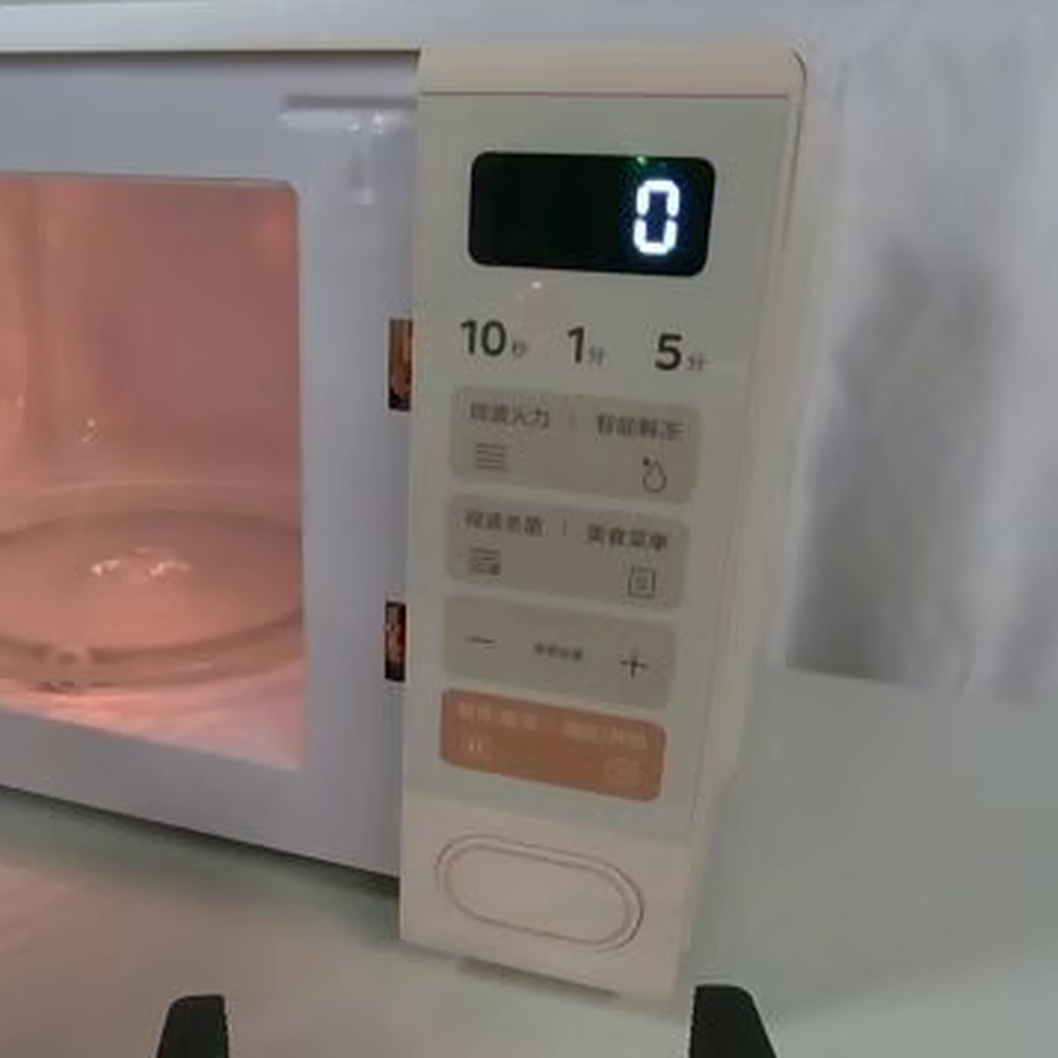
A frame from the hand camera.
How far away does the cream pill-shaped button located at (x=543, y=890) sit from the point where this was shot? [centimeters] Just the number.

32.5

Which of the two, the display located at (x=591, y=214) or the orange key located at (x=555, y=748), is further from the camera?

orange key

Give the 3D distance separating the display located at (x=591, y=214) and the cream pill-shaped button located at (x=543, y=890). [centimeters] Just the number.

17.7

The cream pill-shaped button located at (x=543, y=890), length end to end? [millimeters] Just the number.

59

